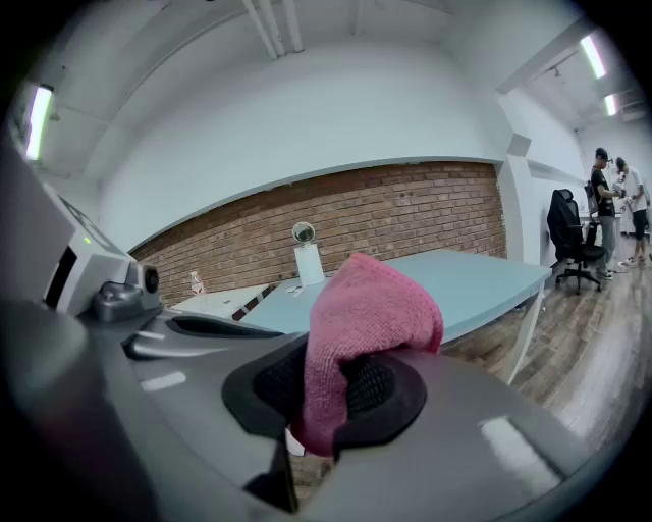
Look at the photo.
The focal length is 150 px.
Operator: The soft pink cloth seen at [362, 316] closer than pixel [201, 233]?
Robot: Yes
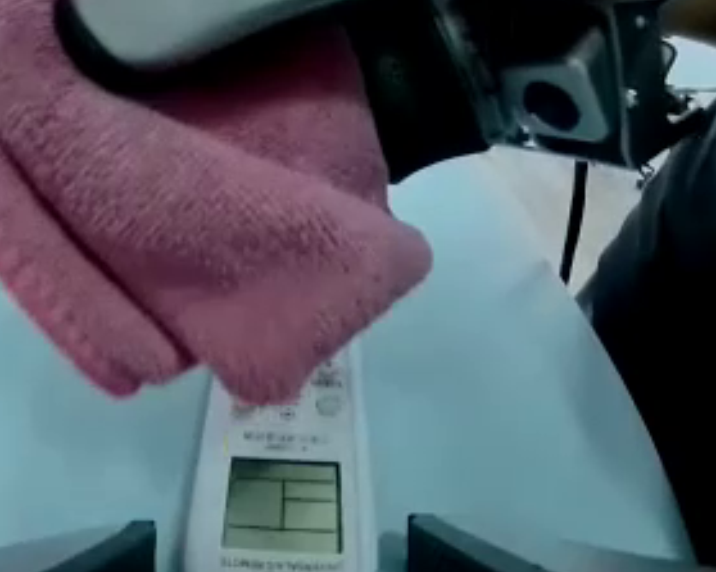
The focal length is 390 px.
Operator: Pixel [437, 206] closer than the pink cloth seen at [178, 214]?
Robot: No
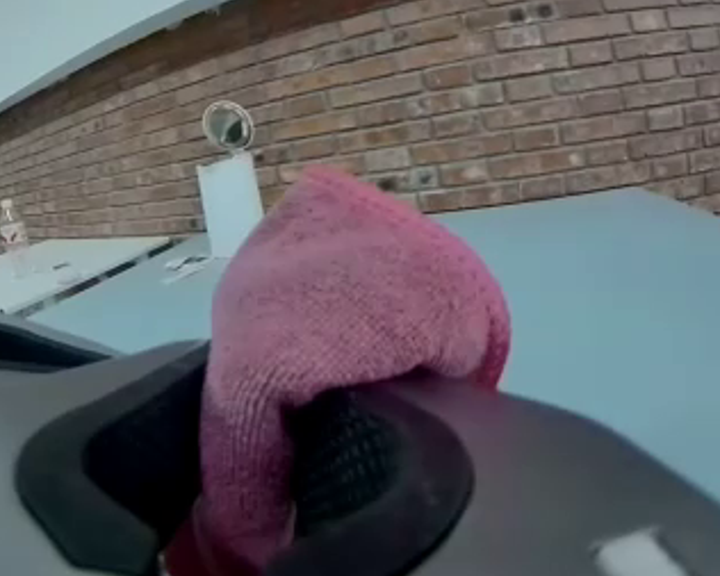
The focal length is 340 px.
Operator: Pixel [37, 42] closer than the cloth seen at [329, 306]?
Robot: No
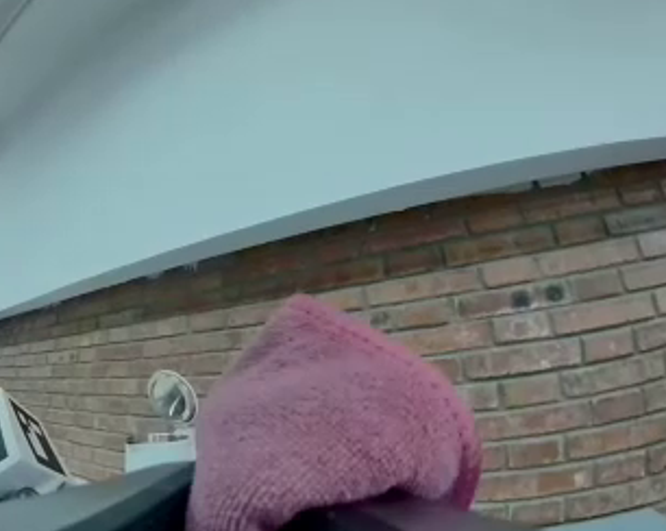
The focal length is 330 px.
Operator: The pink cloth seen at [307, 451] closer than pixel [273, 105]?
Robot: Yes
